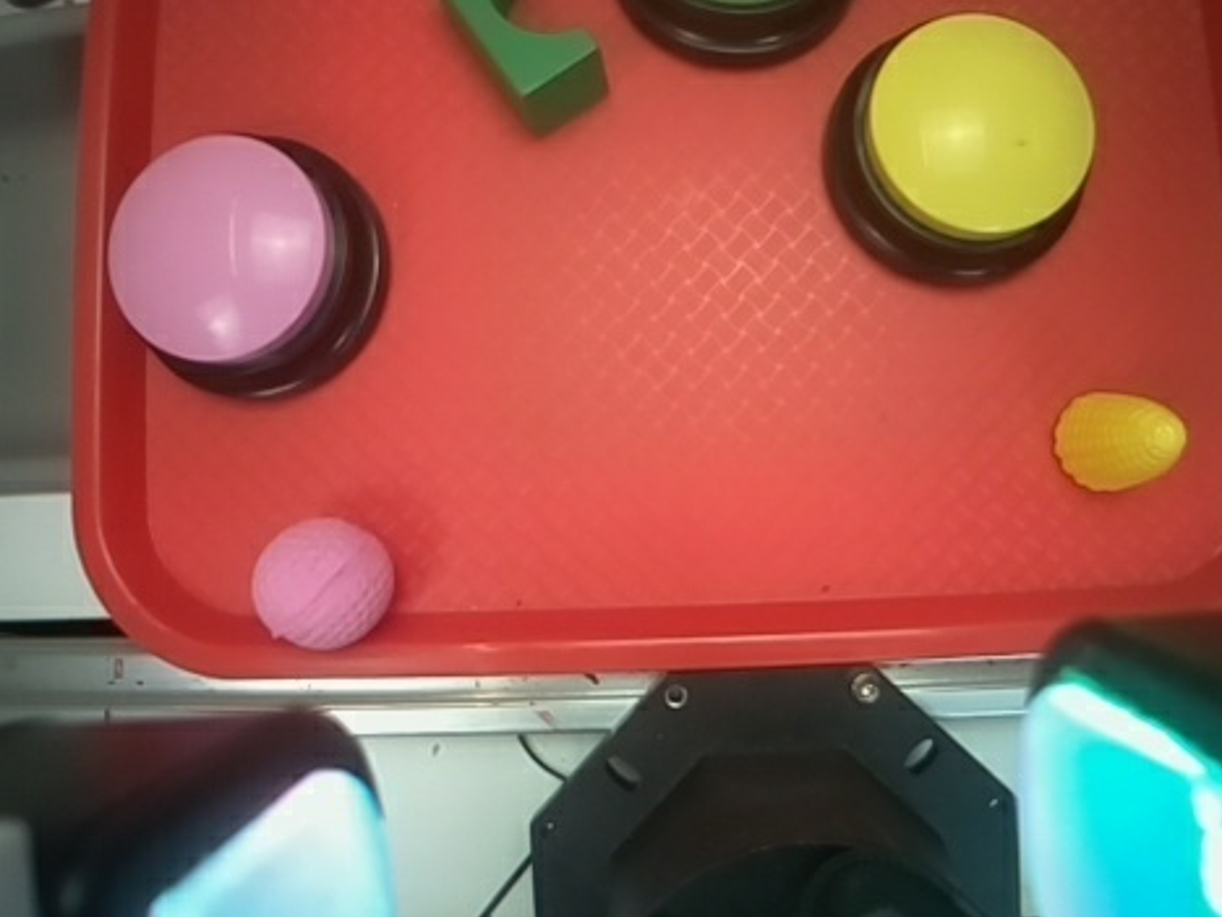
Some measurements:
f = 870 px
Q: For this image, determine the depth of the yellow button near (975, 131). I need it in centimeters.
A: 28.2 cm from the camera.
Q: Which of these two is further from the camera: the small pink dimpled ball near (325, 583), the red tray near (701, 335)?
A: The red tray is more distant.
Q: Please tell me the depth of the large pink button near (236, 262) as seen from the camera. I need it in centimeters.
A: Around 26.6 cm.
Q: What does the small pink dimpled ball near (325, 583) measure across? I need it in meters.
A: My estimate is 0.043 m.
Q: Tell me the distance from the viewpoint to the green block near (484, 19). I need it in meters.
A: About 0.289 m from the camera.
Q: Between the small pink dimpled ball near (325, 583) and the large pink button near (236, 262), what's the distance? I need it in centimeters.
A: Just about 10.5 cm.
